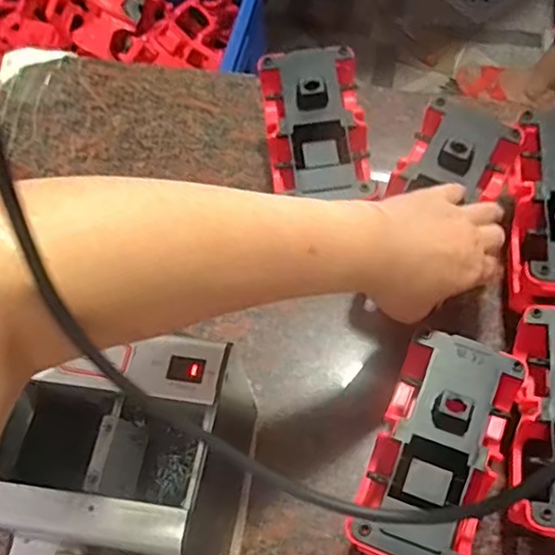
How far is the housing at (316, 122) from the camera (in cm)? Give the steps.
Edge pixels: (308, 48), (328, 199)
Physical size ~ 12.3 cm
Size in pixels = sqrt((328 - 308)**2 + (199 - 48)**2) = 152 px
Focal length ~ 640 px
Distance = focal length * physical size / size in pixels = 640 * 12.3 / 152 = 51.8 cm
